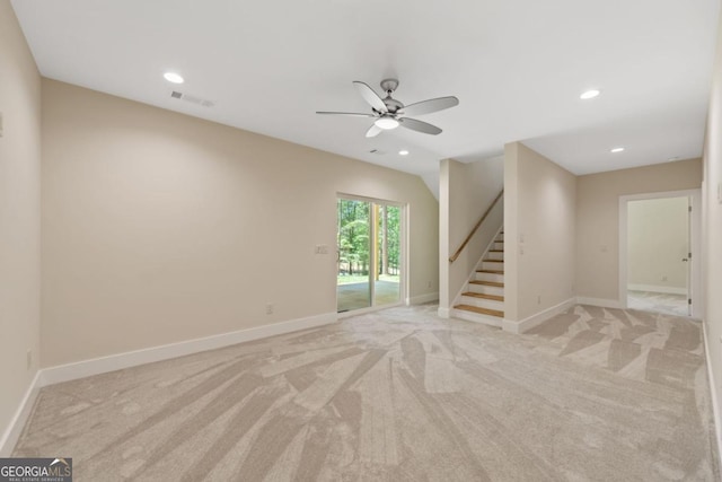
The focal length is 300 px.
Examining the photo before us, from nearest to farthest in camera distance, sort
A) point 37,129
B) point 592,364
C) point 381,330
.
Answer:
point 37,129, point 592,364, point 381,330

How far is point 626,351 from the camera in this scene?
11.3 feet

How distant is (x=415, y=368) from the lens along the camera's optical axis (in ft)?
9.93

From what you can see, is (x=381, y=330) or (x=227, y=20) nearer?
(x=227, y=20)

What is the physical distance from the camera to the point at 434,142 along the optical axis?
14.2 feet

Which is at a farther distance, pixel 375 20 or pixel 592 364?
pixel 592 364

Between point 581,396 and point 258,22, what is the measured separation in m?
3.74

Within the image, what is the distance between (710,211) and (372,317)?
13.8 feet

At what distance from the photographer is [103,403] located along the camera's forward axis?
2.36 m

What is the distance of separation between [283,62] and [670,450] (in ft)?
12.3

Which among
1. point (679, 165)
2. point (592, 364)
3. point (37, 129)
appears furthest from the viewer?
point (679, 165)

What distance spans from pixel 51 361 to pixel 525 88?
4.98 meters

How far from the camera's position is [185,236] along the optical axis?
3.39 m

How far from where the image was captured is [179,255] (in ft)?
11.0

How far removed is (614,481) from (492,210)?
550 cm

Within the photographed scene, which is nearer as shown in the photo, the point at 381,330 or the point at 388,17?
the point at 388,17

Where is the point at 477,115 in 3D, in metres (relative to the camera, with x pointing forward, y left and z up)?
(3.40, -1.33, 1.43)

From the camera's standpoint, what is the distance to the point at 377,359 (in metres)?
3.25

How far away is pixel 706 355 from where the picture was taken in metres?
3.18

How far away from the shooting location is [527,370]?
298 cm

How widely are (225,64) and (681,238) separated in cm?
1012

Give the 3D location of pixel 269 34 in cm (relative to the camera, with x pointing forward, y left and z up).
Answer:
(209, 64, 145)

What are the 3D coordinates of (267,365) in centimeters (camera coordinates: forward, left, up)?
(308, 96, -128)
